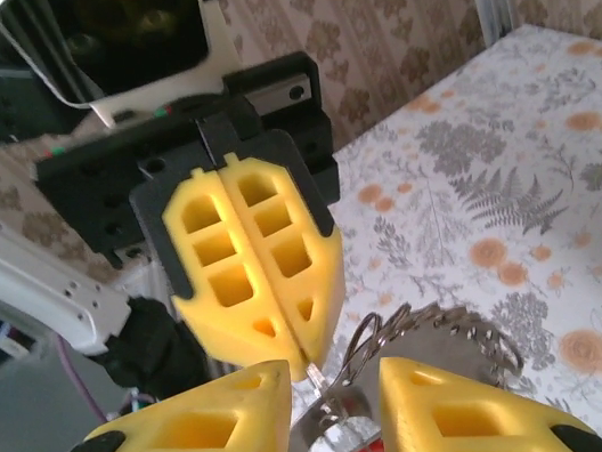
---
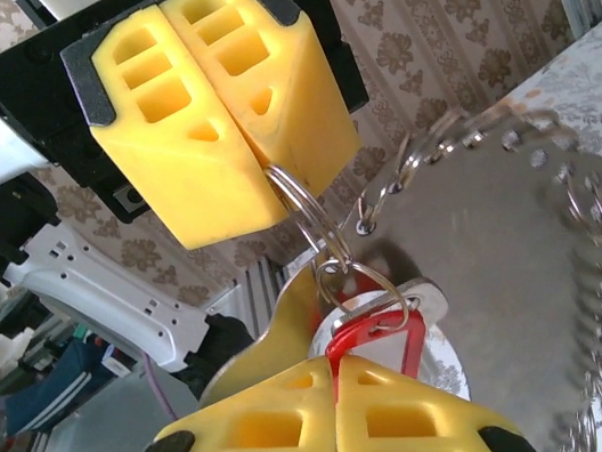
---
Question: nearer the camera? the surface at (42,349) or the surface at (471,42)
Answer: The surface at (471,42)

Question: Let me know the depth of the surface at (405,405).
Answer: 71 millimetres

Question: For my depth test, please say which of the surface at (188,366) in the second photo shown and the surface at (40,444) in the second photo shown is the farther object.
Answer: The surface at (40,444) in the second photo shown

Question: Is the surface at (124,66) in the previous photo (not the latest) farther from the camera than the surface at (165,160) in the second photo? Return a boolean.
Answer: True

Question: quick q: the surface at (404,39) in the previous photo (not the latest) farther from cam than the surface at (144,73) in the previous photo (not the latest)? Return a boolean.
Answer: True

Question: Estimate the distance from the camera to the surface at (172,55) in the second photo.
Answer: 96 millimetres

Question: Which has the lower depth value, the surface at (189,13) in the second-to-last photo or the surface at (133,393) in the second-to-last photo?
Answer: The surface at (189,13) in the second-to-last photo

